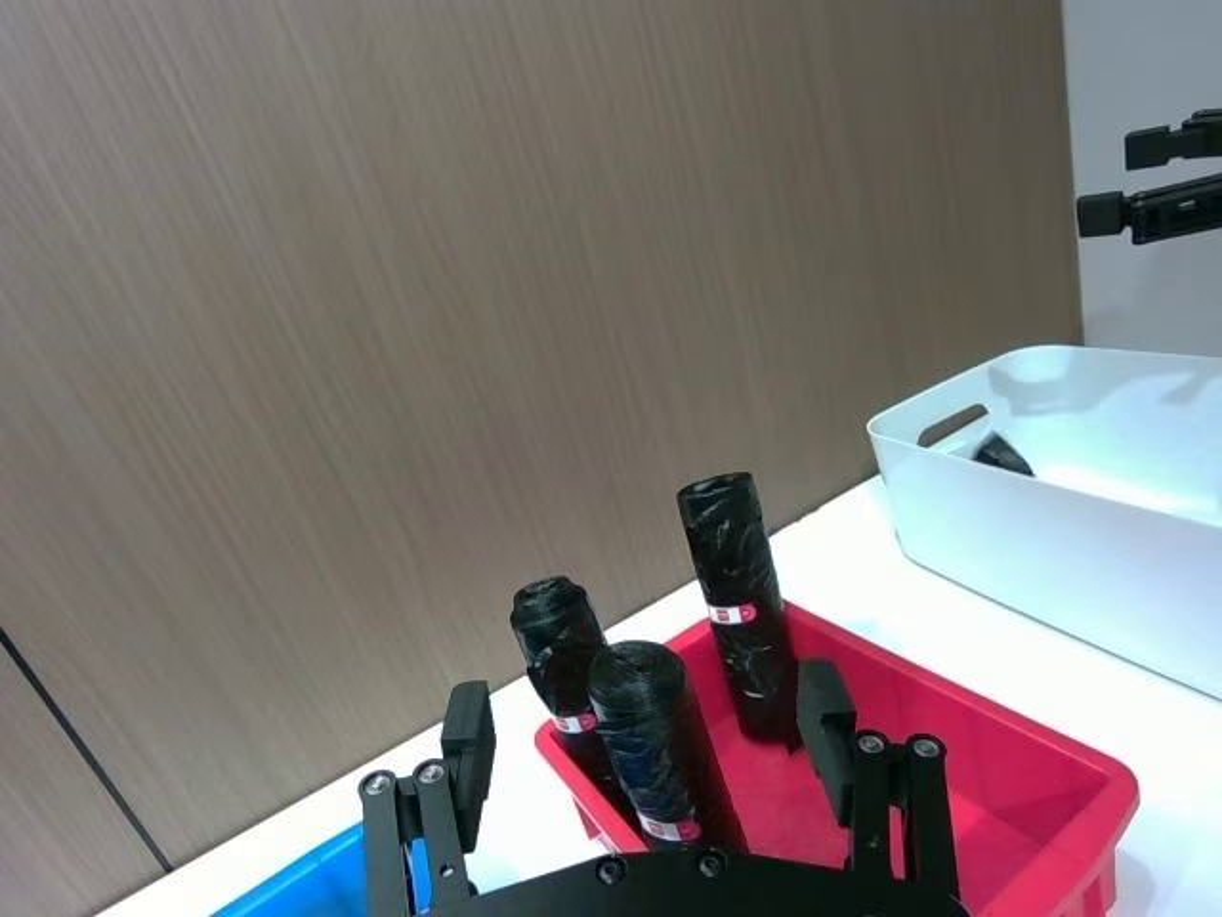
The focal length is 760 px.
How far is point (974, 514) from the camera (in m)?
0.491
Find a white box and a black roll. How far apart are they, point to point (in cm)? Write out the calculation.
White box: pixel (1100, 545), depth ≈ 41.1 cm
Black roll: pixel (718, 507), depth ≈ 42.4 cm
Offset in the image plane ≈ 21.0 cm
Depth offset = 42.4 - 41.1 = 1.3 cm
Total distance = √(offset in the image plane² + depth offset²) = √(21.0² + 1.3²) = 21.0 cm
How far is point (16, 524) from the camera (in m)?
0.443
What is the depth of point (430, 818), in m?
0.155
